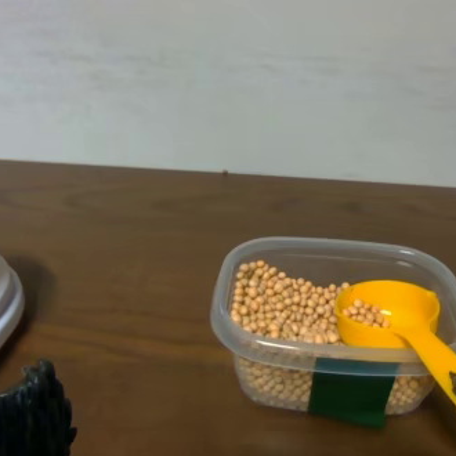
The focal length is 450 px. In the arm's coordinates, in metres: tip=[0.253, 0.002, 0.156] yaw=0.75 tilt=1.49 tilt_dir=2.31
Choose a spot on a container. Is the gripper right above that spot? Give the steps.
Container: at (328, 261)
Where the gripper would land: below the picture
Gap right in the picture: about 0.040 m
Gap up in the picture: about 0.219 m
Picture right, in the arm's axes = (cos(yaw), sin(yaw)) = (cos(0.75), sin(0.75)) = (0.732, 0.682)
Picture up, in the arm's axes = (-sin(yaw), cos(yaw)) = (-0.682, 0.732)
Move = gap right * picture right + gap up * picture up = 0.040 * (0.732, 0.682) + 0.219 * (-0.682, 0.732) = (-0.120, 0.188) m
Target = tip + move = (0.253, 0.002) + (-0.120, 0.188) = (0.133, 0.190) m
Distance to move = sqrt((-0.120)^2 + 0.188^2) = 0.223 m
Lined up (within 0.02 m)? 0.223 >= 0.02, so no
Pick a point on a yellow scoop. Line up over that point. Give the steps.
Yellow scoop: at (408, 303)
Where the gripper would land: below the picture
Gap right in the picture: about 0.091 m
Gap up in the picture: about 0.177 m
Picture right, in the arm's axes = (cos(yaw), sin(yaw)) = (cos(0.75), sin(0.75)) = (0.732, 0.682)
Picture up, in the arm's axes = (-sin(yaw), cos(yaw)) = (-0.682, 0.732)
Move = gap right * picture right + gap up * picture up = 0.091 * (0.732, 0.682) + 0.177 * (-0.682, 0.732) = (-0.054, 0.192) m
Target = tip + move = (0.253, 0.002) + (-0.054, 0.192) = (0.199, 0.194) m
Distance to move = sqrt((-0.054)^2 + 0.192^2) = 0.199 m
Lined up before the move (within 0.02 m)? 0.199 >= 0.02, so no
